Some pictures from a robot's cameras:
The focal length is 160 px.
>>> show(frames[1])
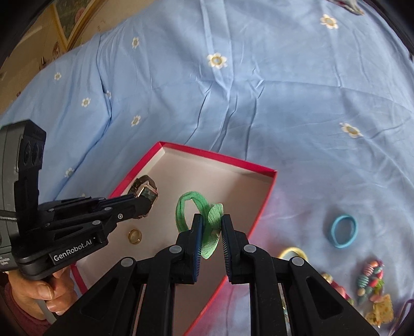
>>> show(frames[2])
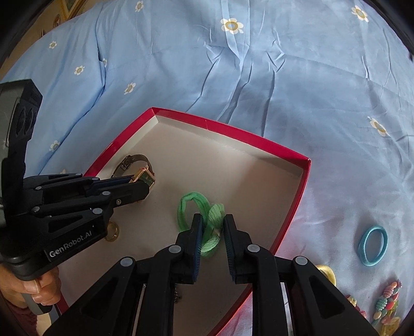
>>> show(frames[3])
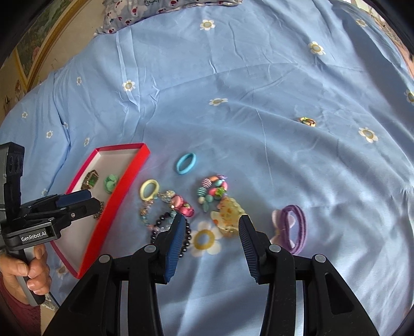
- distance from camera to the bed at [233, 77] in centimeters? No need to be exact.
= 36
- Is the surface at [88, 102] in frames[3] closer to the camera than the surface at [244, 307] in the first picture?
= No.
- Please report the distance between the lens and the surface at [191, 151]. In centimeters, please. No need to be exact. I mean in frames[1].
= 25
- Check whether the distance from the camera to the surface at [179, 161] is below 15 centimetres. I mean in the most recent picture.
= No.
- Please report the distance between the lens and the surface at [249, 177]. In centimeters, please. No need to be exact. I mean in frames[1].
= 21
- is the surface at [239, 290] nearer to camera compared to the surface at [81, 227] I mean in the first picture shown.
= No.
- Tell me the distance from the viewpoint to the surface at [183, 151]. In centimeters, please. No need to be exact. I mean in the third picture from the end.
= 26
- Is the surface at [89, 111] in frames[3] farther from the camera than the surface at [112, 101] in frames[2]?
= Yes.
